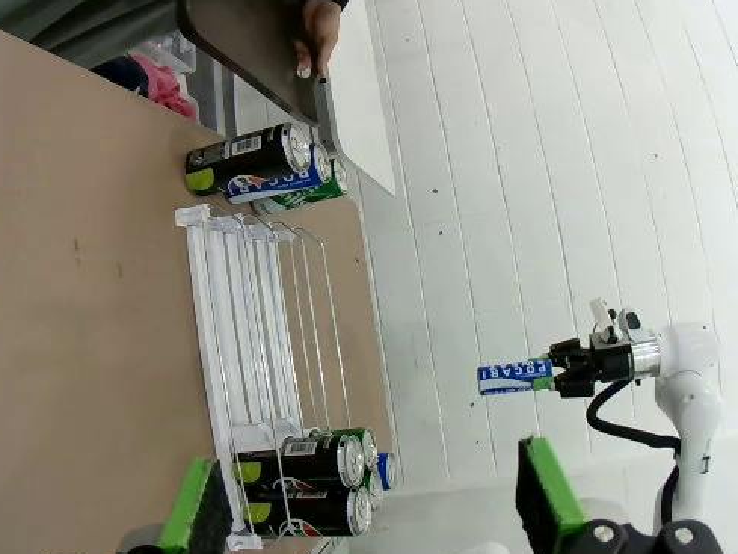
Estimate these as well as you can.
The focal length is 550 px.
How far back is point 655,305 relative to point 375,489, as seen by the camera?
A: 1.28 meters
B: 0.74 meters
A
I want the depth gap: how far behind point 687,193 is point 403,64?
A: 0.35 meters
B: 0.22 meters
A
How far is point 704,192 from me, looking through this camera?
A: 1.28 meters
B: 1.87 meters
B
